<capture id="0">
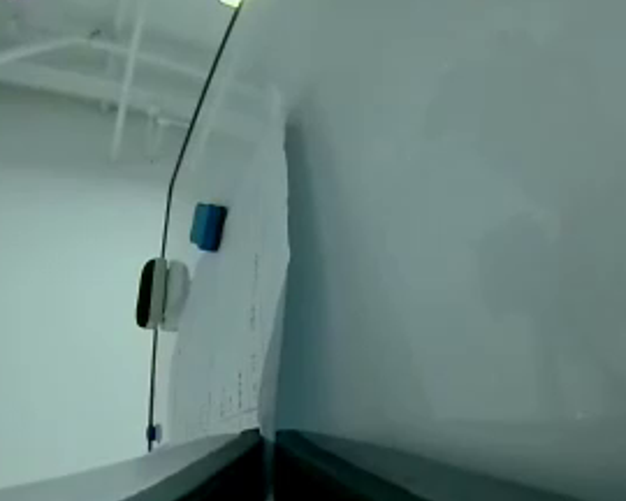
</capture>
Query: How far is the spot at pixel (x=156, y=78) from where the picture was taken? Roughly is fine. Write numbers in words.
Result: seven feet
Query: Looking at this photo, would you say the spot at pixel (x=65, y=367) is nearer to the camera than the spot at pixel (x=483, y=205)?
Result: no
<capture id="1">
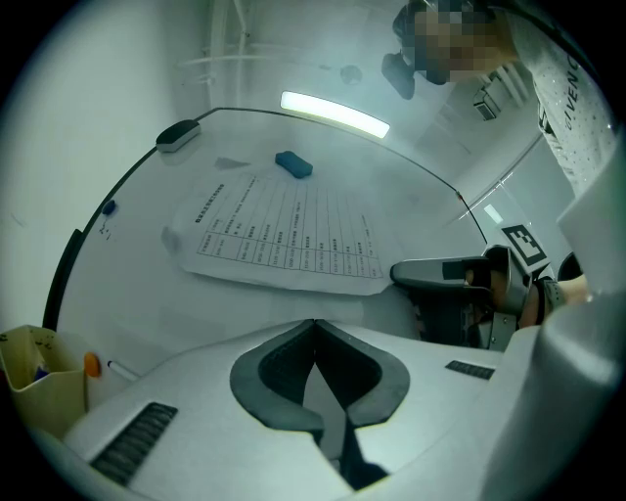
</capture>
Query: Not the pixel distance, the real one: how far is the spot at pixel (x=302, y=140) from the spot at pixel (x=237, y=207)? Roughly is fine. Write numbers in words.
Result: one foot
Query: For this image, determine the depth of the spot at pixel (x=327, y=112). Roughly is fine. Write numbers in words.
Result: four feet
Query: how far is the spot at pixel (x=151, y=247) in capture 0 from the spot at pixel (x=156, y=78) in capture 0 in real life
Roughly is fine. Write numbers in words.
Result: four feet
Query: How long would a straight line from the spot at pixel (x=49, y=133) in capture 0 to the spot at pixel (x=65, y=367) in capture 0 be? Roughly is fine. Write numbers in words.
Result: five feet
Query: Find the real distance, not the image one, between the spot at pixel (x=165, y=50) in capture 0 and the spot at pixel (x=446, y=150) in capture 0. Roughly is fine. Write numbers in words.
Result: nine feet
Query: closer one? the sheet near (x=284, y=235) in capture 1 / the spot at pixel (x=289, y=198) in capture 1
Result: the sheet near (x=284, y=235) in capture 1
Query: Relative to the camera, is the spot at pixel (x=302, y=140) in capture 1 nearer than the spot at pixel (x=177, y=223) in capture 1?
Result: no
